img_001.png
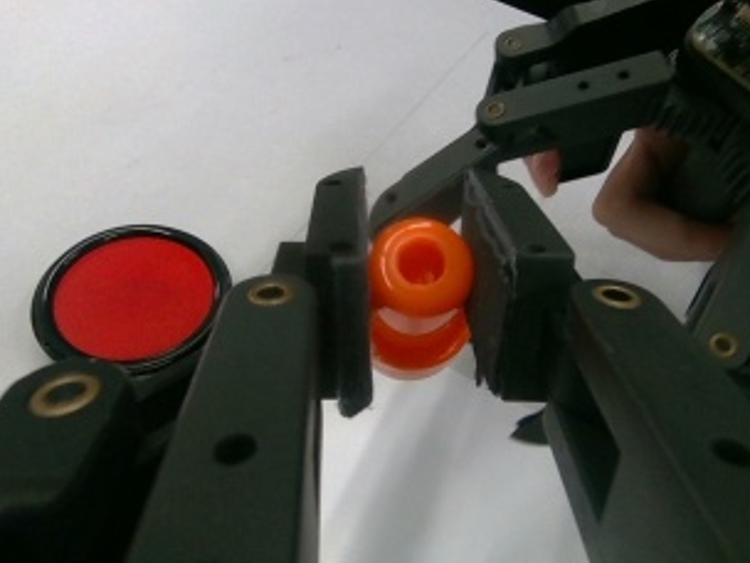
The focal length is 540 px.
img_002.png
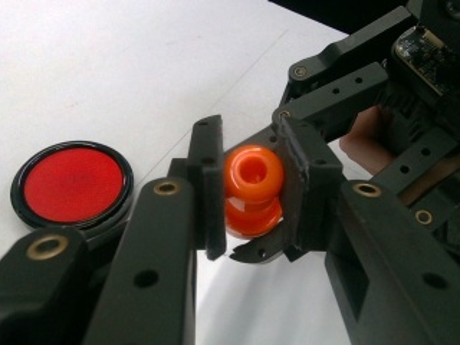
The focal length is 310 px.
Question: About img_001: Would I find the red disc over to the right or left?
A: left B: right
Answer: A

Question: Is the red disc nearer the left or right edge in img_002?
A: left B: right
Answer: A

